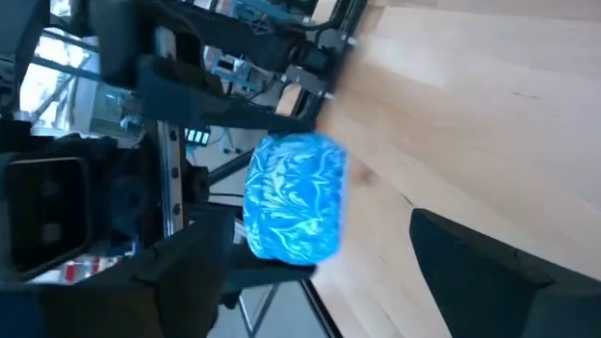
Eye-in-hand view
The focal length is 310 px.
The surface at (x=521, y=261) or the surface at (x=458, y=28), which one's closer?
The surface at (x=521, y=261).
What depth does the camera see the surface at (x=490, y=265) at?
70 mm.
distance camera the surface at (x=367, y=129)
504 mm.
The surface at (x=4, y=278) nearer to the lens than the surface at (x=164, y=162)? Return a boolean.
True
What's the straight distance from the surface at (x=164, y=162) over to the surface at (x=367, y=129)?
385 mm.
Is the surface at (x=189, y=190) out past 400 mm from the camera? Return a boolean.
False
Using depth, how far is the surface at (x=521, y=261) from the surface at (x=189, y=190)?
169 mm.
